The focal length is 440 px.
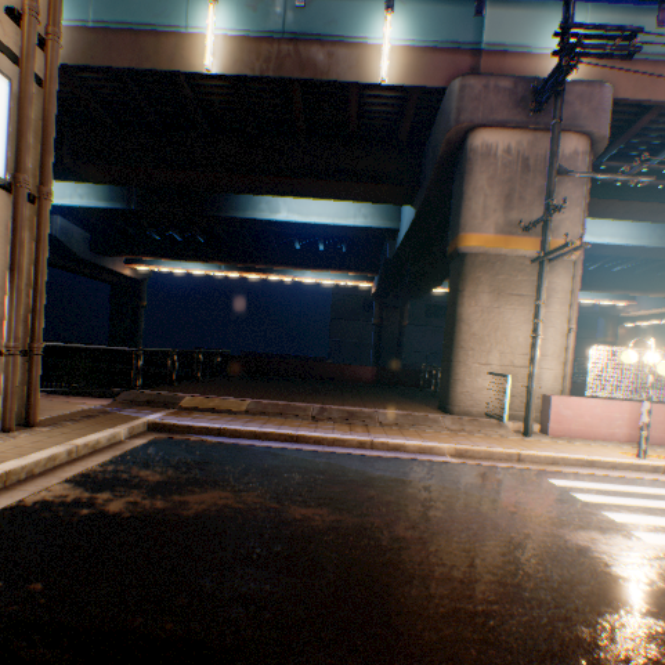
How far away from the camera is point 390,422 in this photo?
1042 cm

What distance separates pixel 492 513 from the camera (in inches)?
211

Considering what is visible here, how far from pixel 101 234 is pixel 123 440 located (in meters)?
30.8

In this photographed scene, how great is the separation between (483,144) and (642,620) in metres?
11.7

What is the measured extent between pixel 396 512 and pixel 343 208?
61.6 ft

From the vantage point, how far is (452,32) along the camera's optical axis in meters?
13.2

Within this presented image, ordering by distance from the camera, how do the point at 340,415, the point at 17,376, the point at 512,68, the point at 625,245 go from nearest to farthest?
the point at 17,376 < the point at 340,415 < the point at 512,68 < the point at 625,245

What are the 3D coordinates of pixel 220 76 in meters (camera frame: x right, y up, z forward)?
(-3.24, 7.33, 13.40)

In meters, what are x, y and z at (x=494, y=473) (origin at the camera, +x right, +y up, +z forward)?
(2.76, -2.43, 7.41)

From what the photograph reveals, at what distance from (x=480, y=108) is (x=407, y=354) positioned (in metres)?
42.7

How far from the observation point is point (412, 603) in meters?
3.19

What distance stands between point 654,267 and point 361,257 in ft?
67.8

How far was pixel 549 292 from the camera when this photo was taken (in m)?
12.1

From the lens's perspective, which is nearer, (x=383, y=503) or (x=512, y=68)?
(x=383, y=503)

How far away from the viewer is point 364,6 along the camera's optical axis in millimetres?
13301

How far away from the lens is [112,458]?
6.45m

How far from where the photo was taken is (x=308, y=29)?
13.3 meters

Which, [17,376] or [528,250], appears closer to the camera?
[17,376]

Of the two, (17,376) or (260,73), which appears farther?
(260,73)

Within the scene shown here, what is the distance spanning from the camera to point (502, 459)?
27.5ft

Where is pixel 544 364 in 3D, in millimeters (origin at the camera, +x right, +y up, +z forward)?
(5744, -914, 12044)

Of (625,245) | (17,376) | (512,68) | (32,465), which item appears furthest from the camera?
(625,245)

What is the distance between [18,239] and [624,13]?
16.2m
